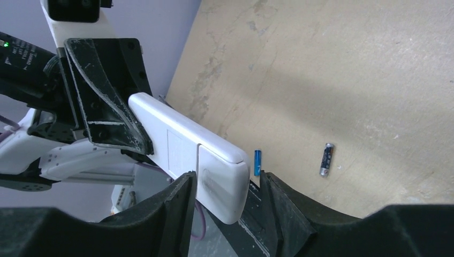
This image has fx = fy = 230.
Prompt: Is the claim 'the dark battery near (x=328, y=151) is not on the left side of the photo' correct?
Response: yes

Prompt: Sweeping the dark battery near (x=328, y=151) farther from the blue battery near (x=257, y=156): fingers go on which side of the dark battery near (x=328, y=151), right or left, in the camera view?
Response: left

